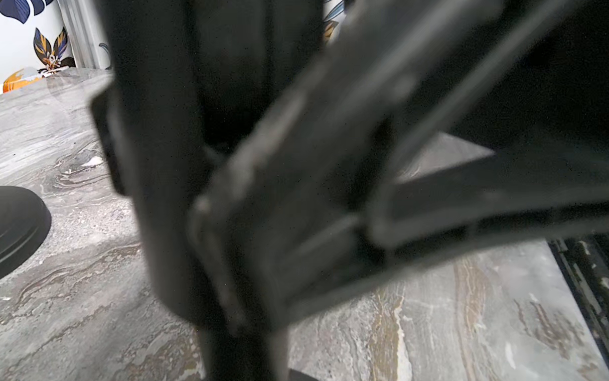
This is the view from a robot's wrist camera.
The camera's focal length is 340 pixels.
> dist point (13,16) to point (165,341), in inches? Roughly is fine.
Roughly 26 in
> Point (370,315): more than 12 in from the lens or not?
Nope
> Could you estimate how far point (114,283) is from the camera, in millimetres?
Roughly 198 mm
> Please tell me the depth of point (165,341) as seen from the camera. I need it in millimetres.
Roughly 170 mm
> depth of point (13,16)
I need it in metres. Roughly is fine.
Roughly 0.52 m
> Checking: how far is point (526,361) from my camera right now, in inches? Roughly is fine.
Roughly 7 in
